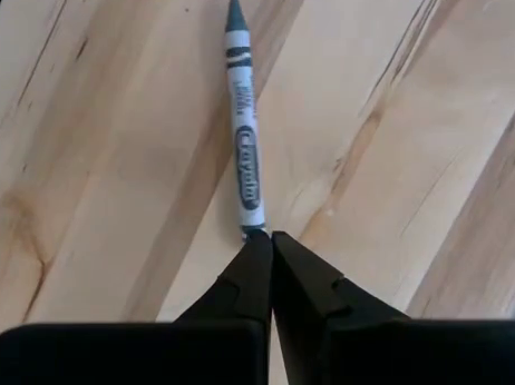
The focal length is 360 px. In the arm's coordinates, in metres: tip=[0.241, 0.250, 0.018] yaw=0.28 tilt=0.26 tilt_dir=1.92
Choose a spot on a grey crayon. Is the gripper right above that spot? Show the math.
Grey crayon: pixel (242, 151)
Spot straight below the gripper: (270, 226)
Gap right in the image ≈ -0.011 m
Gap up in the image ≈ 0.028 m
Image right, in the arm's axes = (cos(yaw), sin(yaw)) = (cos(0.28), sin(0.28)) = (0.961, 0.276)
Image up, in the arm's axes = (-sin(yaw), cos(yaw)) = (-0.276, 0.961)
Move = gap right × image right + gap up × image up = -0.011 × (0.961, 0.276) + 0.028 × (-0.276, 0.961) = (-0.018, 0.024) m
Target = tip + move = (0.241, 0.250) + (-0.018, 0.024) = (0.223, 0.274) m
Distance to move = √((-0.018)² + 0.024²) = 0.030 m
Lined up (within 0.02 m)? 0.030 ≥ 0.02, so no
